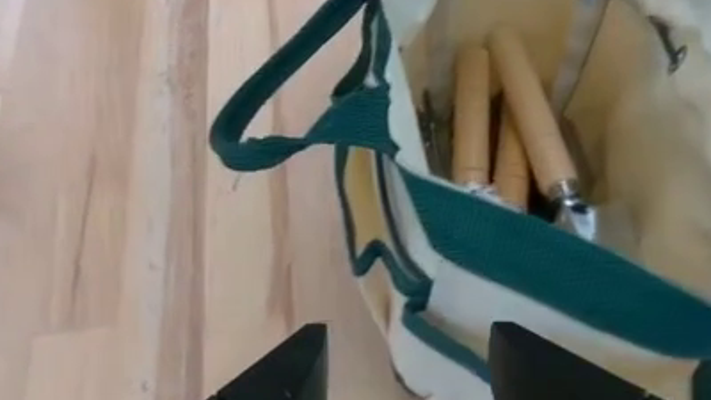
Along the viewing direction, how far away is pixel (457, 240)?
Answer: Roughly 15.0 centimeters.
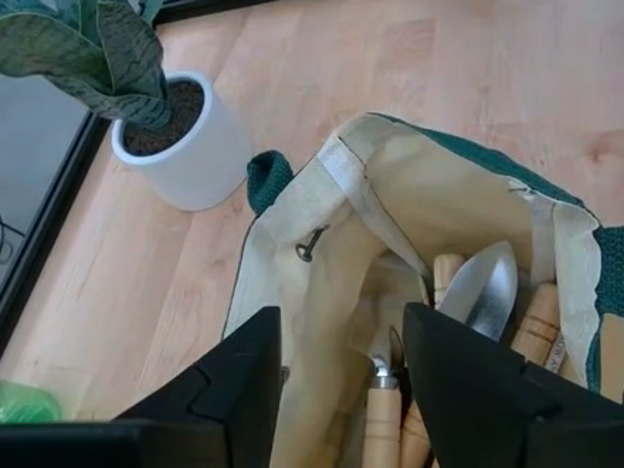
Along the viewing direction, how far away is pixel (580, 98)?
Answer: Roughly 32.6 centimeters.
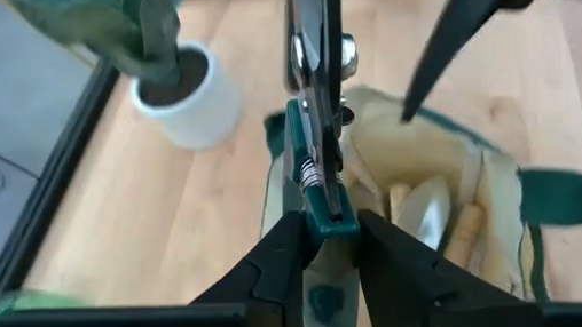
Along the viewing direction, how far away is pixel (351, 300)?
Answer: Roughly 10.5 centimeters.
